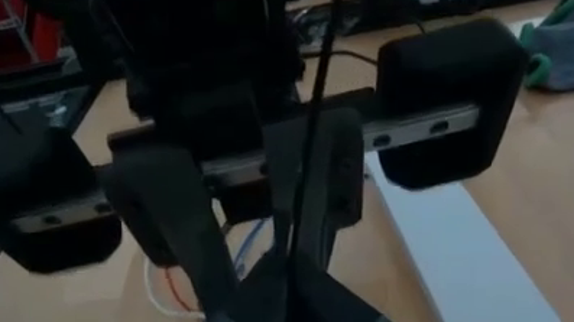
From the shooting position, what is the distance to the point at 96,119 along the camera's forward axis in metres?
0.51

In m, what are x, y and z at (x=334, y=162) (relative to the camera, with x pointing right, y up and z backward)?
(0.015, -0.001, -0.154)

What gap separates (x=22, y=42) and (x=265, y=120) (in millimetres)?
2259

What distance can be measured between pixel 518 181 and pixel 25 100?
0.58 m

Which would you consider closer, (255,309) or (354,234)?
(255,309)

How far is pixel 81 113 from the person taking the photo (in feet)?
1.72

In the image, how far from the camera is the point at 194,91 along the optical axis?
0.16 m

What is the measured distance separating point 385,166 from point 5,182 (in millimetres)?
141

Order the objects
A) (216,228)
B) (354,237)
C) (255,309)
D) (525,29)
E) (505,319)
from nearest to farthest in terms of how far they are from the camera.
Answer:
(255,309), (216,228), (505,319), (354,237), (525,29)

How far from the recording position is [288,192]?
138mm

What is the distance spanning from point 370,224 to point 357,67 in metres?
0.23

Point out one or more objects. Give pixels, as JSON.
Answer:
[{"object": "thin black ziptie strap", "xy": [318, 94]}]

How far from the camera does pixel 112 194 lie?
0.492ft

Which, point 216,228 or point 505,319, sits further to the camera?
point 505,319

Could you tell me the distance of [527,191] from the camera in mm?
316

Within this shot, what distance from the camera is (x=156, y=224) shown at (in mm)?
147

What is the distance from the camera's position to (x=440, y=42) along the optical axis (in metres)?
0.15

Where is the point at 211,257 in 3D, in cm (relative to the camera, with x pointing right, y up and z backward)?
(-2.3, -2.9, -13.7)
